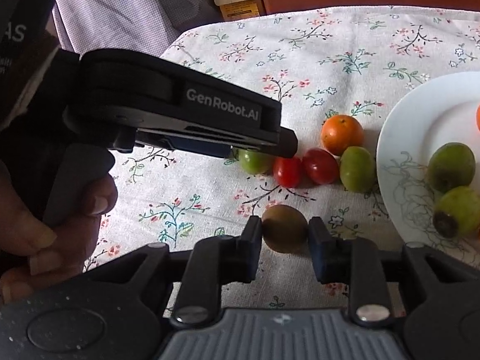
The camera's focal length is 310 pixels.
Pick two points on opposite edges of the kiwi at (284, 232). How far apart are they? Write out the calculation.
Physical span ≈ 2.3 cm
Edge pixels: (284, 204), (285, 253)
Span in pixels = sqrt((285 - 284)^2 + (253 - 204)^2) = 49 px
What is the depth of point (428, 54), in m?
0.28
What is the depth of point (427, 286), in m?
0.06
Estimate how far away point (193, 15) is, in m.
0.55
